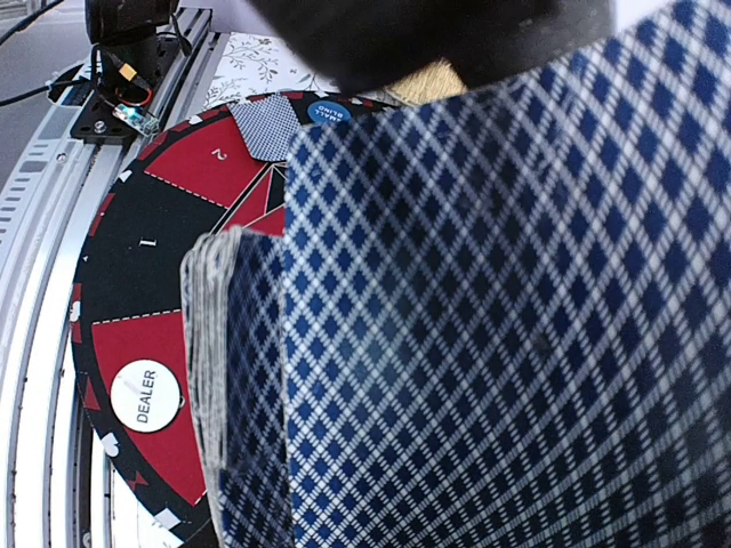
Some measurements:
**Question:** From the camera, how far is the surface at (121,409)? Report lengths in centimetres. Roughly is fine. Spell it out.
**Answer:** twenty centimetres

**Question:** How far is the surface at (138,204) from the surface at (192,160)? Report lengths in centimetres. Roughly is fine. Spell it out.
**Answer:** seven centimetres

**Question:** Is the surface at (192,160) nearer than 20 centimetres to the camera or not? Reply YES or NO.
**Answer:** NO

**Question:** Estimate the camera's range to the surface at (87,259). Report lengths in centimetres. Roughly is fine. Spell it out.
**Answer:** twenty-four centimetres

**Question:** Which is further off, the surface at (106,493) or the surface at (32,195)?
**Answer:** the surface at (32,195)

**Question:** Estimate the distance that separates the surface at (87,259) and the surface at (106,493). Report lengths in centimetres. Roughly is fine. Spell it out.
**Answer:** seventeen centimetres

